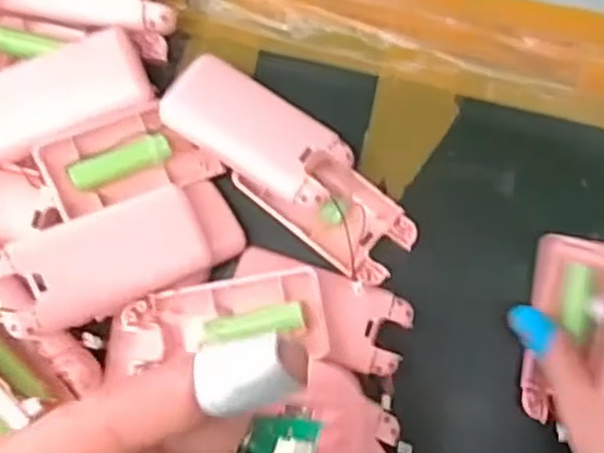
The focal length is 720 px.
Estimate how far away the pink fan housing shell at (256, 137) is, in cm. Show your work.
Opposite edges: (165, 91), (324, 197)
Real size ≈ 9.8 cm
Size in pixels = √((324 - 165)² + (197 - 91)²) = 191 px
Depth = focal length · real size / size in pixels = 720 · 9.8 / 191 = 36.9 cm
